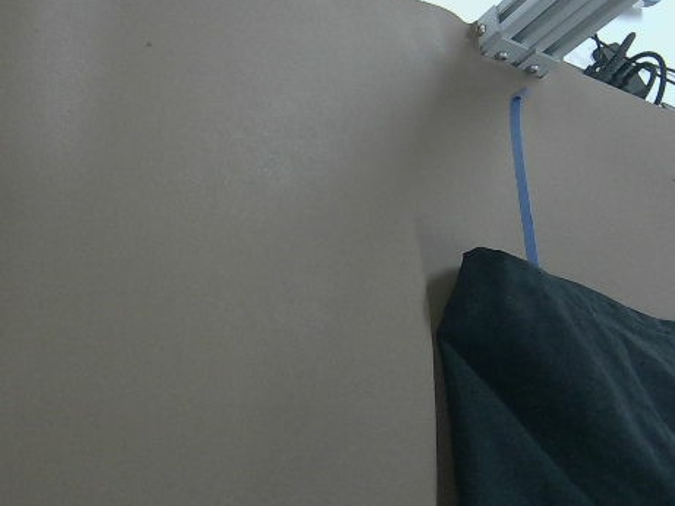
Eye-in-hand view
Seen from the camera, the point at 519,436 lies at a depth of 398 mm.
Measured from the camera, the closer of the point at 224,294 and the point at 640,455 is the point at 224,294.
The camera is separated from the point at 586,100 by 583 mm.
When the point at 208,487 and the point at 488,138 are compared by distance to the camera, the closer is the point at 208,487.
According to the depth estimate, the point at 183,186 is 361 mm from the camera.
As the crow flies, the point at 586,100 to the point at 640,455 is 300 mm.
